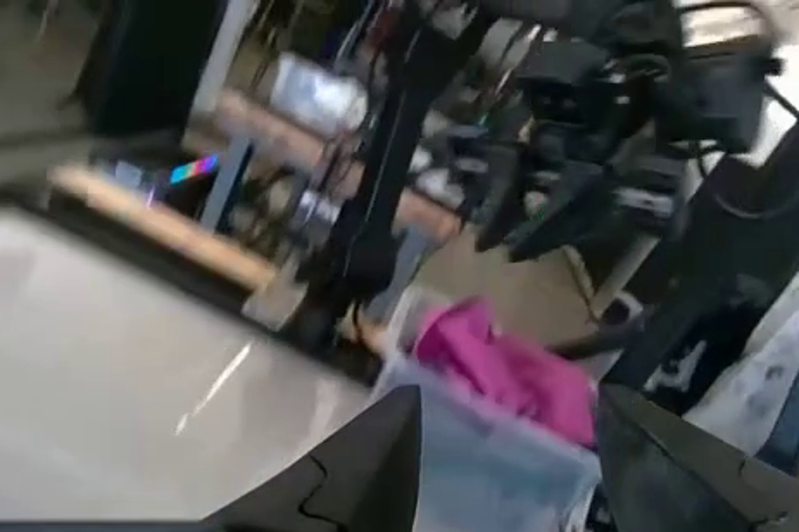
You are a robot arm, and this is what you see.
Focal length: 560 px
Q: Is 30 cm more than the distance from the fingertips to the side bin at [496, 465]?
A: no
